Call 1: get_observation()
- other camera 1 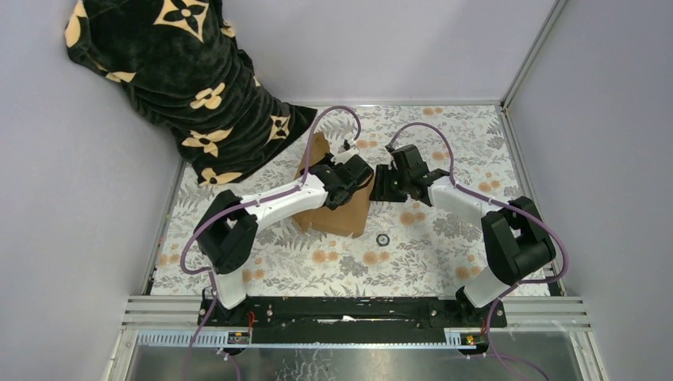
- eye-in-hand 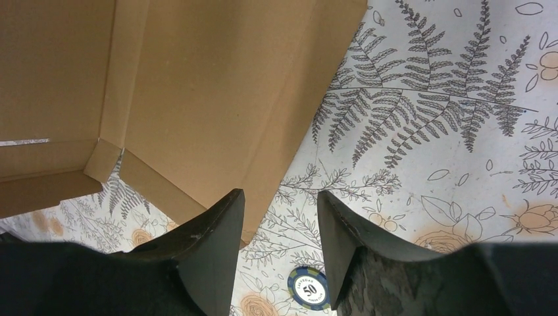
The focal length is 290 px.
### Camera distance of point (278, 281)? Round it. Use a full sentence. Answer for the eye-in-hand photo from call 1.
The camera is separated from point (278, 281) by 25 cm.

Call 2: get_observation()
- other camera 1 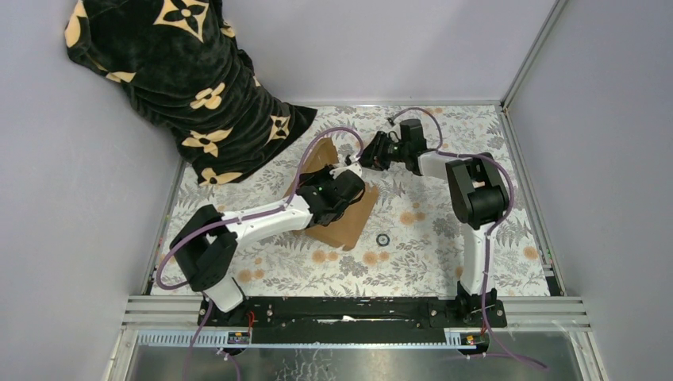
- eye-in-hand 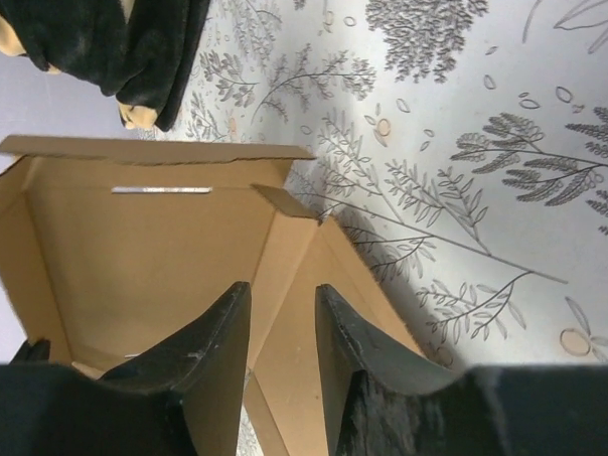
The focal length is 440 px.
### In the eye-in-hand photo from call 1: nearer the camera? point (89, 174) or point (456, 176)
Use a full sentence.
In the comparison between point (89, 174) and point (456, 176), the closer to the camera is point (456, 176).

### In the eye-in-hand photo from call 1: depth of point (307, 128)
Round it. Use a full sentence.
Seen from the camera, point (307, 128) lies at a depth of 20 cm.

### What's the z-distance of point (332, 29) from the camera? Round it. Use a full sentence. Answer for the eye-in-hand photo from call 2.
Looking through the camera, point (332, 29) is about 21 cm away.

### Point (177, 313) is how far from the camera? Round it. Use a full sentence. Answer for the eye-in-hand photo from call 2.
Point (177, 313) appears at a camera distance of 30 cm.

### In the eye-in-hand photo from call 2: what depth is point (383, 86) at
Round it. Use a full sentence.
By my estimate, point (383, 86) is 19 cm from the camera.

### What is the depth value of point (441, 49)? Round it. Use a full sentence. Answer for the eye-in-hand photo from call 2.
The depth at point (441, 49) is 16 cm.

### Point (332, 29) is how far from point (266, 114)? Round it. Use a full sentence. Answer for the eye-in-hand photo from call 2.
The distance of point (266, 114) from point (332, 29) is about 8 cm.

